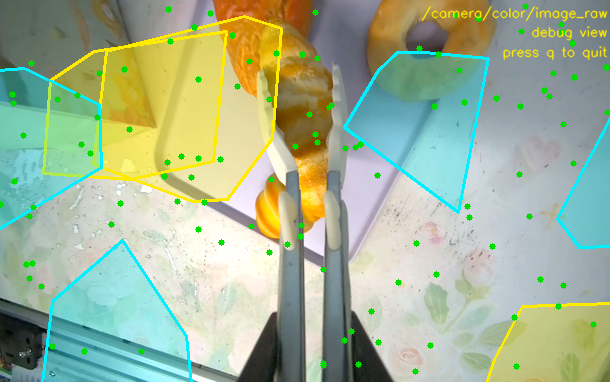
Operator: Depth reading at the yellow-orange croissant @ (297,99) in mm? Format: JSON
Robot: {"value_mm": 131}
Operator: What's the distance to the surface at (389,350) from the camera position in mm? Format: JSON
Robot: {"value_mm": 281}
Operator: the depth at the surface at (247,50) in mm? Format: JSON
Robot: {"value_mm": 203}
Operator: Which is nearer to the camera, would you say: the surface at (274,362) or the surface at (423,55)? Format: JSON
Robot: {"value": "surface at (274,362)"}
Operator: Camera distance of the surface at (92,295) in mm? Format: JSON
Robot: {"value_mm": 321}
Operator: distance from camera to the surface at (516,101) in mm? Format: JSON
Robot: {"value_mm": 222}
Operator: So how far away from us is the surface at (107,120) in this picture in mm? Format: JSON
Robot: {"value_mm": 210}
